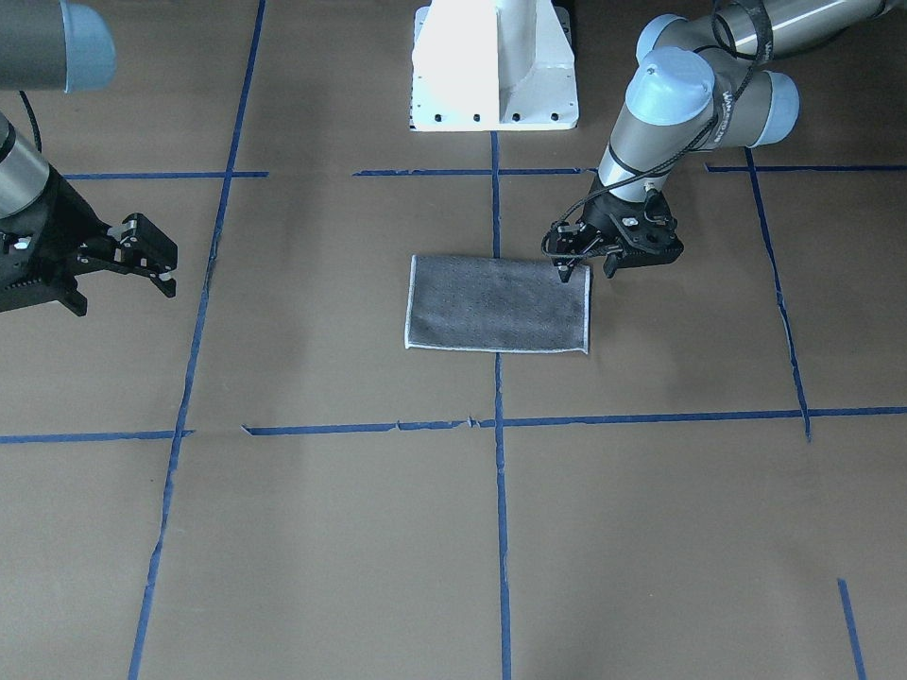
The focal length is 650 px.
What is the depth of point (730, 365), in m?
0.881
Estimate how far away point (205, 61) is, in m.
1.064
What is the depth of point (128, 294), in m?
0.885
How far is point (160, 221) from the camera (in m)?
0.933
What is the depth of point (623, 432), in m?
0.838
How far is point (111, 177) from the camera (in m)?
0.965
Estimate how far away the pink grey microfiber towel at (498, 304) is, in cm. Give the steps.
Endpoints: (407, 301), (590, 307)
Physical size ≈ 24.9 cm
Size in the image = √((590 - 407)² + (307 - 301)²) = 183 px
Depth = focal length · physical size / size in the image = 650 · 24.9 / 183 = 88.4 cm
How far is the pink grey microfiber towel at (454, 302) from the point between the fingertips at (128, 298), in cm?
37.9
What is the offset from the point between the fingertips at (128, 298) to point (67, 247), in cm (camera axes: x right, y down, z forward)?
2.0, -3.6, -11.3
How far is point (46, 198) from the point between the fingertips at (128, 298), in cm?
16.3
